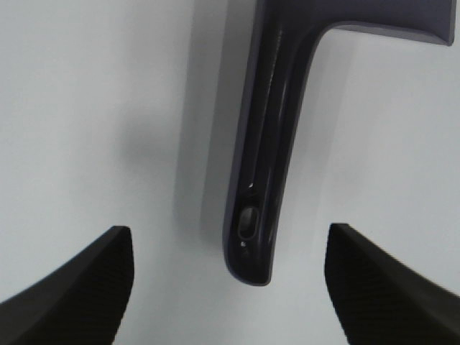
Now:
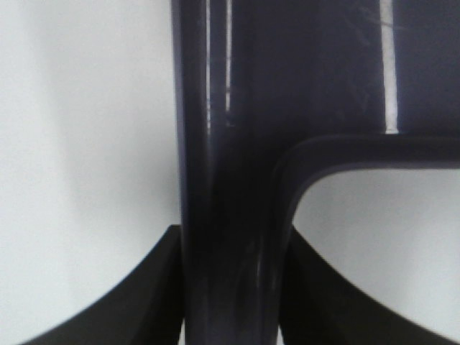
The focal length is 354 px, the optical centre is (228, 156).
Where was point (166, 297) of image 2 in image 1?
on the gripper
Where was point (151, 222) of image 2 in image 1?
[122, 148]
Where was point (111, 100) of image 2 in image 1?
[110, 45]
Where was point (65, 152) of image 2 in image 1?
[62, 80]
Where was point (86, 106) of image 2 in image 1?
[89, 46]
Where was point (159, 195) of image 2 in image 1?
[133, 127]
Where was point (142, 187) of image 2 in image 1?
[121, 118]
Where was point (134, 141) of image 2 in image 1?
[122, 81]
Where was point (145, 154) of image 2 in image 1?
[129, 92]
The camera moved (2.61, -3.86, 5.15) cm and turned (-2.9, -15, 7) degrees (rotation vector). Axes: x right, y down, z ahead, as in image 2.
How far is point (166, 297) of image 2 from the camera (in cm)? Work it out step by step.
Same point in image 1: it moves with the camera, so can't triangulate
Depth ≈ 8.6 cm
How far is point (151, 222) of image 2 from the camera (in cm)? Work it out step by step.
Same point in image 1: (122, 148)
Lens distortion: small
With the camera's turn undone = (122, 148) rotated by (2.9, 15, -7) degrees = (216, 138)
Parallax in y = 138 − 222 = -84 px
Pixels from centre = 138 − 156 = -18 px
Depth = (focal length × move down − pixels from centre × move ahead) ÷ parallax = (354 × (-3.86) − (-18) × 5.15) ÷ (-84) = (-1366.44 − (-92.7)) ÷ (-84) = -1273.74 ÷ (-84) = 15.2 cm
